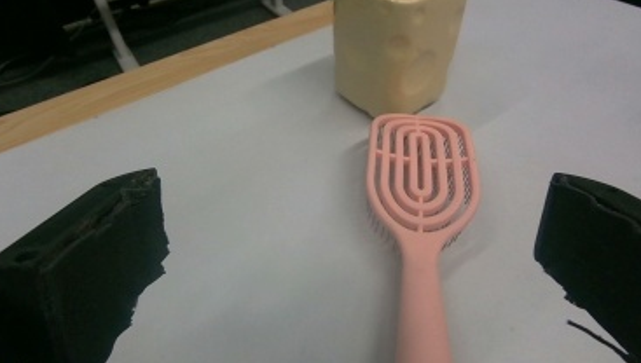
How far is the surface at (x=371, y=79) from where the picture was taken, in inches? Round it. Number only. 12
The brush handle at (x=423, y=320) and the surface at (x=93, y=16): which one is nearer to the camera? brush handle at (x=423, y=320)
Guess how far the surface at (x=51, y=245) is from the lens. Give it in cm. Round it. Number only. 6
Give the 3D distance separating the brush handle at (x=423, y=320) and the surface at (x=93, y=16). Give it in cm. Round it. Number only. 201
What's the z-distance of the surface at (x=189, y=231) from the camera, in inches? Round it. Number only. 10
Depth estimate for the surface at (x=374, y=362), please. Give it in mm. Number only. 207
